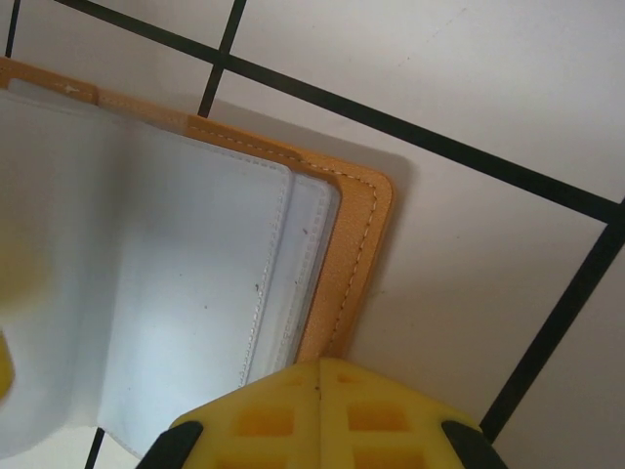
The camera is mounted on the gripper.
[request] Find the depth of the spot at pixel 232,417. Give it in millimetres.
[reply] About 67 mm from the camera.
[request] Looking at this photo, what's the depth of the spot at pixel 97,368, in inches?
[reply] It's about 4.6 in away.
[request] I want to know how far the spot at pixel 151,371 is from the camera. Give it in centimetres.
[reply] I'd say 10.8 cm.
